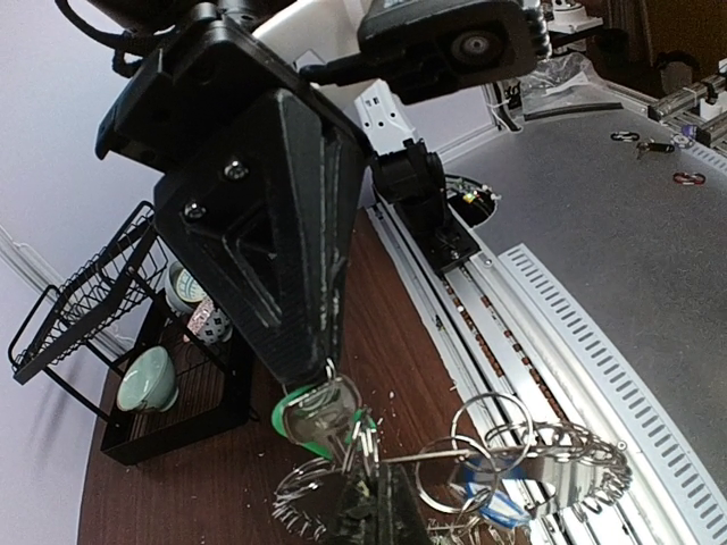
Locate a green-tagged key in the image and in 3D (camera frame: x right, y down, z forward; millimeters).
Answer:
(304, 412), at (-19, 35, 99)

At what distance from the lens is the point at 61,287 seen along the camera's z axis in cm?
48.8

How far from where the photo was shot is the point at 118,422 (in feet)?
1.660

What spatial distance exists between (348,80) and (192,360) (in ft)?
1.957

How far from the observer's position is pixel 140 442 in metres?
0.434

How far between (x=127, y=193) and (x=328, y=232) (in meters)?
0.702

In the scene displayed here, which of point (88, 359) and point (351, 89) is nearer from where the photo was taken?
point (351, 89)

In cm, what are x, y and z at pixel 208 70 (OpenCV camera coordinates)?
(-4.5, -5.7, 8.5)

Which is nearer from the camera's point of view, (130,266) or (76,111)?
(130,266)

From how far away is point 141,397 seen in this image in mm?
465

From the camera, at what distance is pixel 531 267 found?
0.439m

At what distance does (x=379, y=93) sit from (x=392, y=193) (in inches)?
4.98

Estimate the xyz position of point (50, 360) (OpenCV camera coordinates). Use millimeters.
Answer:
(-386, 91, 336)

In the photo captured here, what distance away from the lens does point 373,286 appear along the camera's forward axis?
543 millimetres

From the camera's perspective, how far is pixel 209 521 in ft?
1.243

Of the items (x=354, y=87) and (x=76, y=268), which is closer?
(x=354, y=87)

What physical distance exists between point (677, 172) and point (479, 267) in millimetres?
342

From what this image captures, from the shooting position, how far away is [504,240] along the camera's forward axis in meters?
0.489
